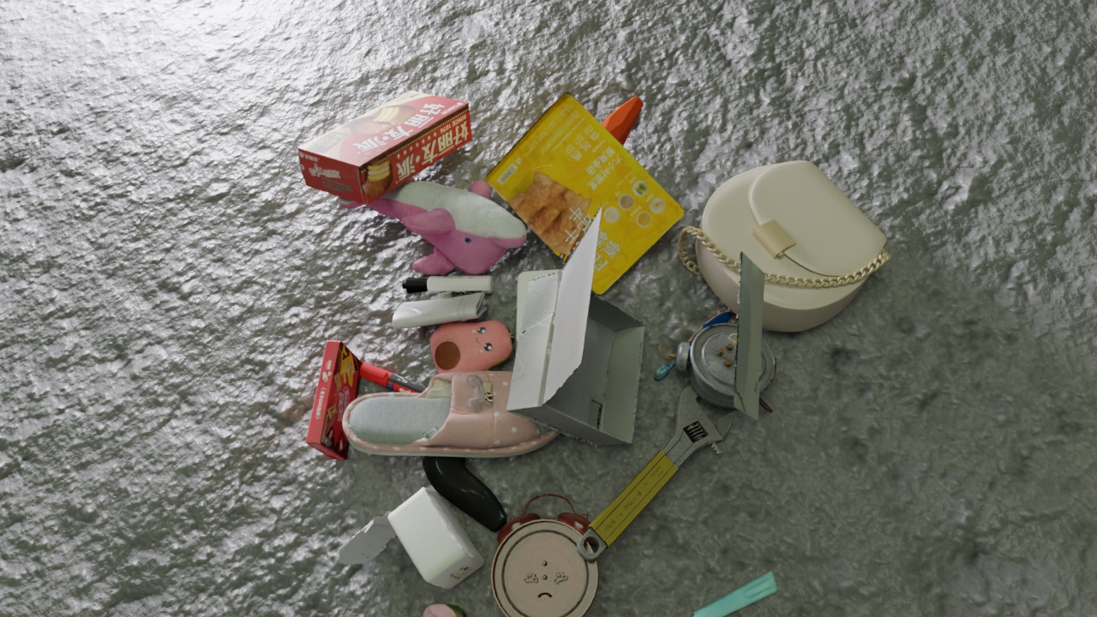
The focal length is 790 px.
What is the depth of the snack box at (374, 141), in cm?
109.7
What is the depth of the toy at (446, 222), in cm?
108.4
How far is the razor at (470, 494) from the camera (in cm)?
95.5
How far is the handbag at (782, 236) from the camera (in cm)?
100.3
